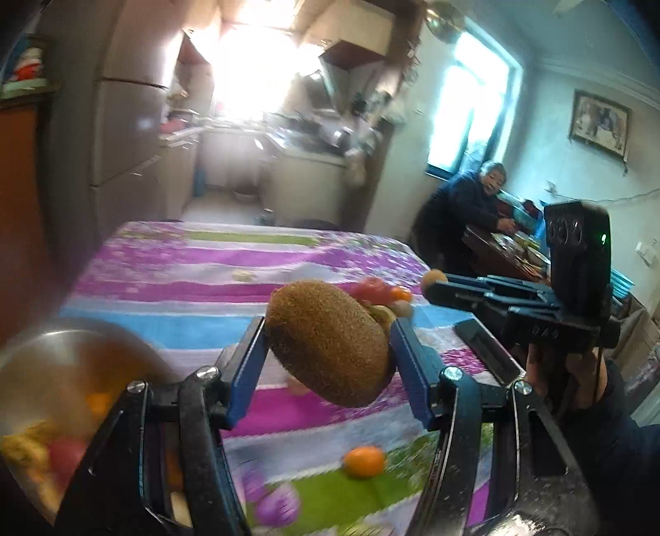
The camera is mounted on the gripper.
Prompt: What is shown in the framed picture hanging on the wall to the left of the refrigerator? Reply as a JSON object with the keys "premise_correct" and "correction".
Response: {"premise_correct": false, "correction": "The framed picture hangs on the wall at the right side of the photo, to the right of the window, not to the left of the refrigerator."}

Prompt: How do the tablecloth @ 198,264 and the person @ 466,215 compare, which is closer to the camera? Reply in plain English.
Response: The nearer to the camera, of the tablecloth @ 198,264 and the person @ 466,215, is the tablecloth.

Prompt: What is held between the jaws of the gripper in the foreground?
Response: The gripper is holding a brown, fuzzy kiwi.

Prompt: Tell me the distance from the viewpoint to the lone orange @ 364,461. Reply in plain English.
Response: The lone orange @ 364,461 is at a depth of 0.2 m.

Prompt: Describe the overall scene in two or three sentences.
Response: This is a home interior with a table covered by a colorful striped cloth, where fruit and a metal bowl are set out and grippers are at work. Behind it is a bright kitchen with cabinets and a tall refrigerator. On the right, a person in dark clothing leans over another surface near a window, below a framed picture on the wall.

